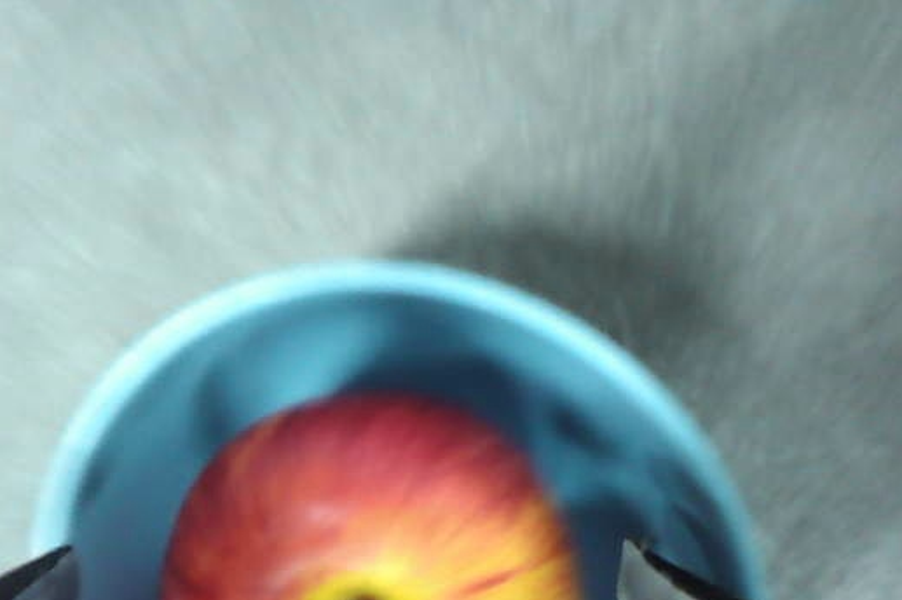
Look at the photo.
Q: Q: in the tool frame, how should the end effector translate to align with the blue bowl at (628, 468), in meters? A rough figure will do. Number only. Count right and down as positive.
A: [+0.05, -0.01]
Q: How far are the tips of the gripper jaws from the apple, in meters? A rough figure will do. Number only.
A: 0.01
